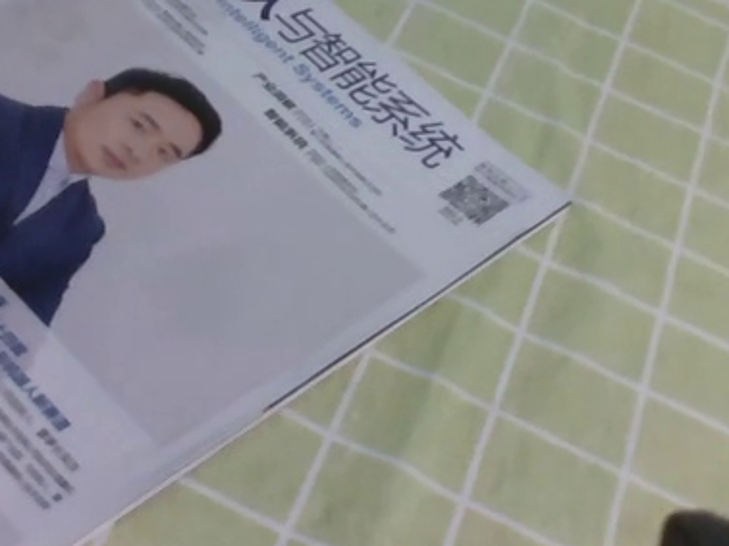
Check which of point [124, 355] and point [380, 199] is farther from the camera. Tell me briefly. In this photo, of point [124, 355] and point [380, 199], the more distant one is point [380, 199].
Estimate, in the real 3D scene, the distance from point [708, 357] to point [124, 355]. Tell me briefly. The vector from point [708, 357] to point [124, 355] has a length of 22.4 cm.
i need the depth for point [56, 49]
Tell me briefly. In camera coordinates, point [56, 49] has a depth of 45.5 cm.
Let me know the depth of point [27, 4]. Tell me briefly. The depth of point [27, 4] is 46.5 cm.
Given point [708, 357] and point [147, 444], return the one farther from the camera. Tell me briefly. Measured from the camera, the farther of point [708, 357] and point [147, 444] is point [708, 357].
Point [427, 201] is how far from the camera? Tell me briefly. From the lens, point [427, 201] is about 46.6 cm away.
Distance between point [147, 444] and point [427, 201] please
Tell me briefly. From point [147, 444] to point [427, 201] it is 16.1 cm.
